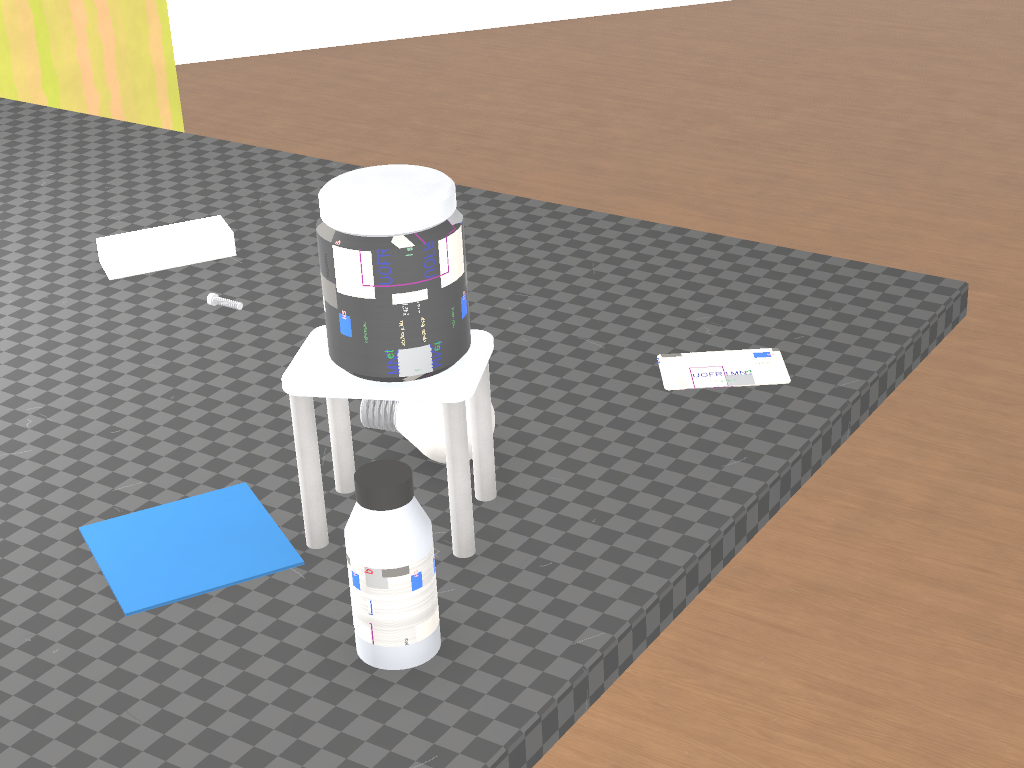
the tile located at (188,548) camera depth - 1067 mm
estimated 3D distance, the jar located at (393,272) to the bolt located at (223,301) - 431 mm
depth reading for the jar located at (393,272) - 973 mm
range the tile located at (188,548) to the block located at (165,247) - 437 mm
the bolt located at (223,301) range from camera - 1375 mm
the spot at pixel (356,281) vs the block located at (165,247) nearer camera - the spot at pixel (356,281)
